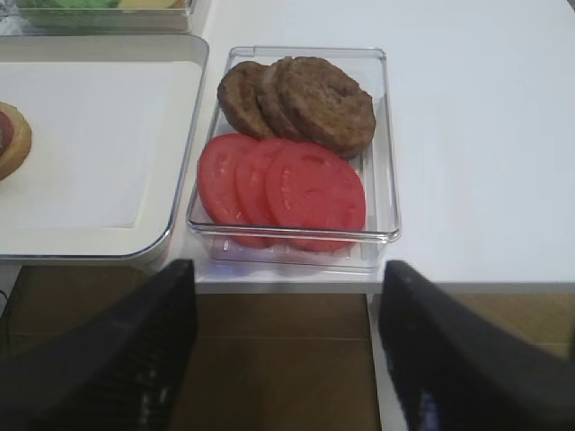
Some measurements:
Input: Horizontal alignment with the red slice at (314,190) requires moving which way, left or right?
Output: right
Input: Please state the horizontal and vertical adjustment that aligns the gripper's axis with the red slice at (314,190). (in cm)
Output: right by 1.9, down by 3.9
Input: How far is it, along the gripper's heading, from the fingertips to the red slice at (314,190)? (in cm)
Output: 18.7
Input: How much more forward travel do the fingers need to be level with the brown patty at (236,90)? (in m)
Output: 0.237
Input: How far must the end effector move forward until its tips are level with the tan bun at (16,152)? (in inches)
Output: 9.6
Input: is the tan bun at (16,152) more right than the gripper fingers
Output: nope
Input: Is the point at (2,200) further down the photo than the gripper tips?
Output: nope
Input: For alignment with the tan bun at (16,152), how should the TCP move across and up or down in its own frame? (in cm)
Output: left by 21.8, down by 2.6
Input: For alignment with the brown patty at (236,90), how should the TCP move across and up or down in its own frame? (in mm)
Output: left by 39, up by 24
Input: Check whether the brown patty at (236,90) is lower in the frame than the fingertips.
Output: nope
